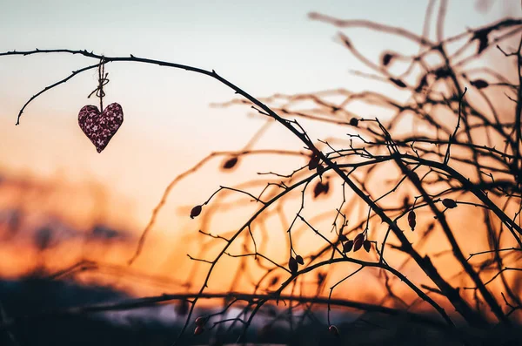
Operator: How wide does the pink heart located at (100,124) measure? (in millimetres)
Robot: 56
Operator: Camera-to-pink heart located at (100,124) range? (in millimetres)
Robot: 987
